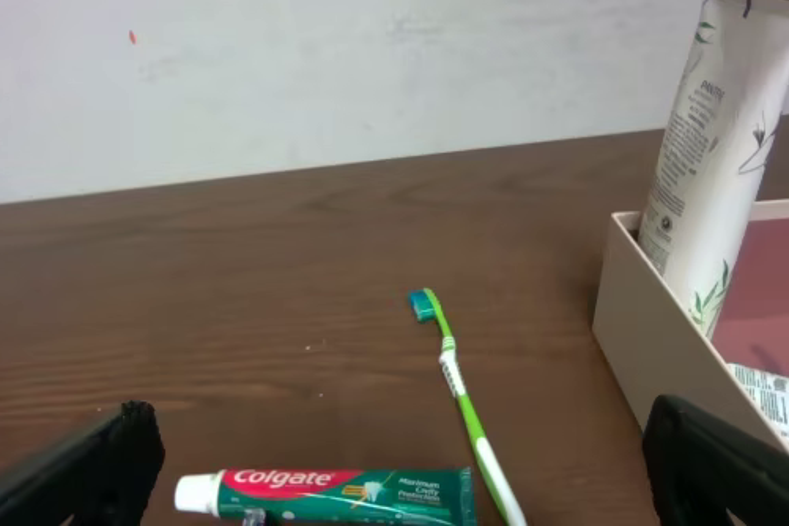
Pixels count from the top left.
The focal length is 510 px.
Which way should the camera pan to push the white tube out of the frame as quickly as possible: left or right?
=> Left
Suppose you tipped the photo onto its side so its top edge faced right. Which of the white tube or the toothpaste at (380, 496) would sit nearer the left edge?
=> The toothpaste
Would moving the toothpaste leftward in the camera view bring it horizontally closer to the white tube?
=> No
